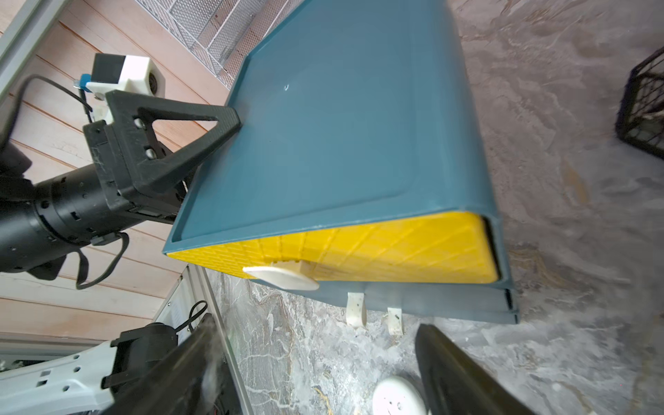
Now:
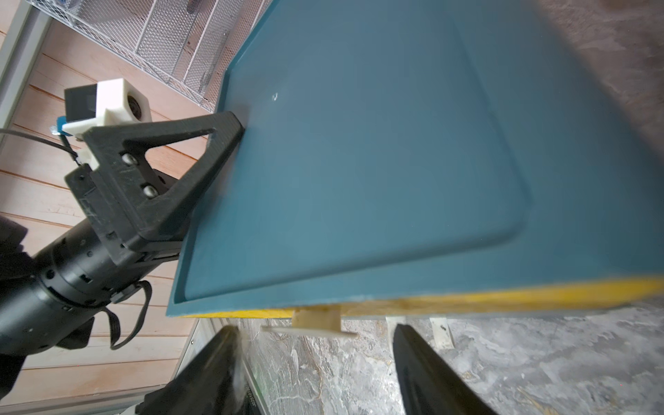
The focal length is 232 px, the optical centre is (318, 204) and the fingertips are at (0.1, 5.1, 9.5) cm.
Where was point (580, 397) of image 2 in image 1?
[508, 356]
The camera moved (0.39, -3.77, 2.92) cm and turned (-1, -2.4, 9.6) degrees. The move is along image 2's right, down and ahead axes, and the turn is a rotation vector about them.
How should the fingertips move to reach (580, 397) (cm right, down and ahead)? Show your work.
In image 1: (508, 356)
Lens distortion: small
Corrected for the turn = (508, 356) rotated by (1, 2.4, -9.6) degrees = (546, 321)
Disparity in y = 321 - 397 = -76 px
Pixels from centre = 321 - 204 = 117 px
Depth = (focal length × move down - pixels from centre × move ahead) / disparity = (232 × (-3.77) - 117 × 2.92) / (-76) = (-874.64 - 341.64) / (-76) = -1216.28 / (-76) = 16.0 cm
Right of the camera ≈ 18.1 cm
Down from the camera ≈ 12.3 cm
Offset = (right, down, depth) - fingertips = (18.1, 12.3, 16.0) - (0.1, 5.1, 9.5) = (18.0, 7.2, 6.5) cm
Between the fingers? no
